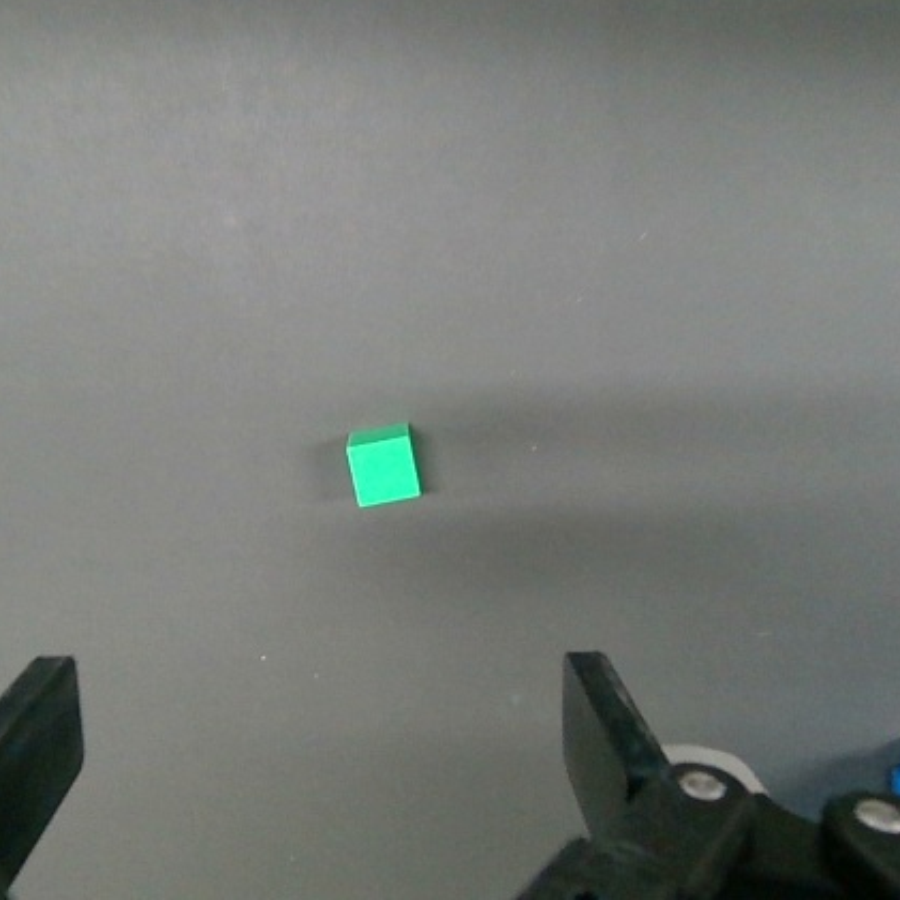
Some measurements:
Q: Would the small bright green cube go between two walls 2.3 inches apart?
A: yep
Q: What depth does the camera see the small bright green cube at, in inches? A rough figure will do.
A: 18
